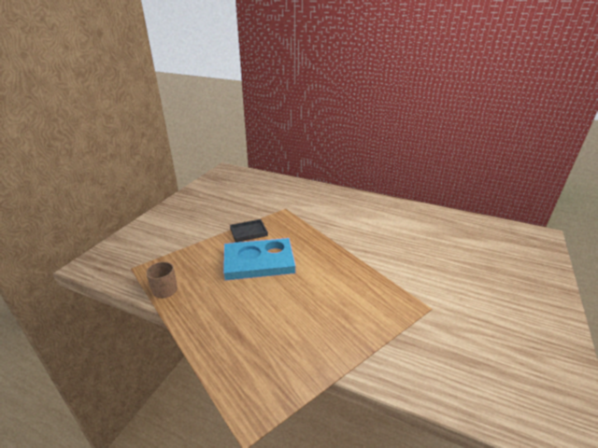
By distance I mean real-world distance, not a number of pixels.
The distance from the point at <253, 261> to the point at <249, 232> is 0.114 m.
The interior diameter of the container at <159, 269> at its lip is 0.039 m.
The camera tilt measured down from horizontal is 33 degrees.
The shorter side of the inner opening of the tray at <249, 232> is 0.046 m.
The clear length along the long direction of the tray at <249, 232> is 0.061 m.
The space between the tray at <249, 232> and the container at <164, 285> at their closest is 0.145 m.
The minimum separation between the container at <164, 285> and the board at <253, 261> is 0.078 m.
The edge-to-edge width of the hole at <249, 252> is 0.042 m.
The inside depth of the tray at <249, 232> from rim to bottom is 0.008 m.
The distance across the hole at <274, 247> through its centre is 0.037 m.
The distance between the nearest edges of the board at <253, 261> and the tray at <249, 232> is 0.024 m.
